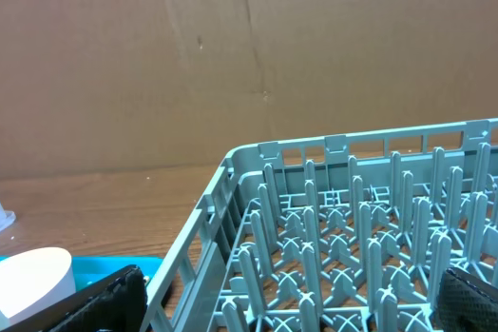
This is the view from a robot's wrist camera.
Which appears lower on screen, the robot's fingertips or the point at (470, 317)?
the point at (470, 317)
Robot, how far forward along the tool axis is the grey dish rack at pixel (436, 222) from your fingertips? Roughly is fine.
23 cm
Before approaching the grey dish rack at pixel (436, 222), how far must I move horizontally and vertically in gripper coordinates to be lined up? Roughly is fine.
17 cm right, then 14 cm down
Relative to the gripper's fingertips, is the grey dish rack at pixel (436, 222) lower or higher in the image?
higher
